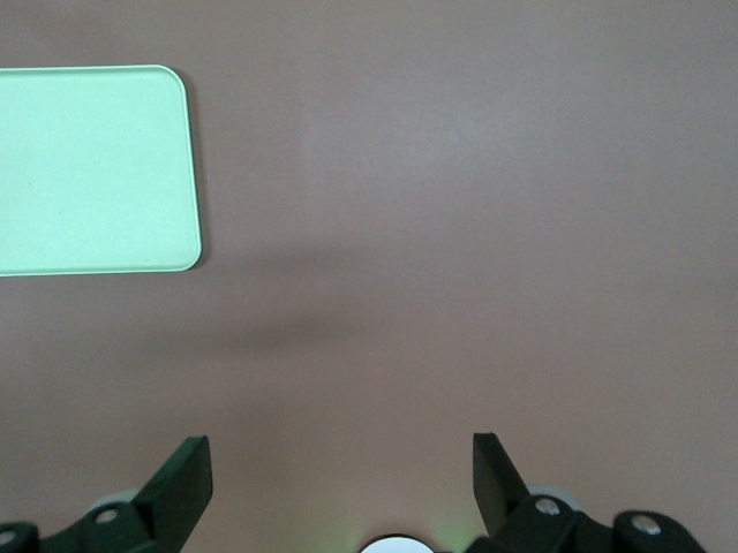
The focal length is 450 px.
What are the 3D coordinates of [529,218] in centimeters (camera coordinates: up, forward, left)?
(8.2, 61.0, -21.6)

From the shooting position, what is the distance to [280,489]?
0.694 metres

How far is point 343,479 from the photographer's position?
27.22 inches

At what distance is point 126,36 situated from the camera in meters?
0.561

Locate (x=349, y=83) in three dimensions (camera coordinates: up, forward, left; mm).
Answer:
(252, 574, 28)

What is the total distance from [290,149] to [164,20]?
0.221 meters

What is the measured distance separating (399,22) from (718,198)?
49.2 cm

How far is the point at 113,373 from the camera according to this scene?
65.4 cm

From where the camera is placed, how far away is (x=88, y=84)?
1.867 ft

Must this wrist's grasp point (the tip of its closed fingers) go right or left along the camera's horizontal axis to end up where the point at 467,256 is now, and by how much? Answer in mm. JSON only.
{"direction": "right", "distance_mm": 144}

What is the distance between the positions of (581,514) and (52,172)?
2.319 feet

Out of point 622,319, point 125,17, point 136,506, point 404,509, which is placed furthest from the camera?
point 404,509

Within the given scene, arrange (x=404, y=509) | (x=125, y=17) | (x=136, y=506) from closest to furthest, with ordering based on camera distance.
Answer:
1. (x=136, y=506)
2. (x=125, y=17)
3. (x=404, y=509)

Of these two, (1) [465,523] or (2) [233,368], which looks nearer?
(2) [233,368]

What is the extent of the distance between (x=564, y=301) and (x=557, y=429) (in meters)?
0.201

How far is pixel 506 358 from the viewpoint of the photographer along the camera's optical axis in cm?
65.2

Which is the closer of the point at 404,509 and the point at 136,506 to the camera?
the point at 136,506

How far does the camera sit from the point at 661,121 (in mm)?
584

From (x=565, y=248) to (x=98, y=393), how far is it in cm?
71.2

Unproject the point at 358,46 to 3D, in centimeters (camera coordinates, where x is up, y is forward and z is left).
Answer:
(29.6, 56.5, 1.8)

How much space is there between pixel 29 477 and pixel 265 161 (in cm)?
61.5

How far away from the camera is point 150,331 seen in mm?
641

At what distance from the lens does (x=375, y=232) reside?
2.012 feet

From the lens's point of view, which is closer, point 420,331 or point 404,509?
point 420,331

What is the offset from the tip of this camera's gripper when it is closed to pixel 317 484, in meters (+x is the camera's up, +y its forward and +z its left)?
(-0.262, 0.529, 0.074)

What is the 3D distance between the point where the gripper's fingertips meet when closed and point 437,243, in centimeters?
47.7

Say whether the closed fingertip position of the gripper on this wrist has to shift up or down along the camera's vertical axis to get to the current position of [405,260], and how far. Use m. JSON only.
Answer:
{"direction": "up", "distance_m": 0.084}
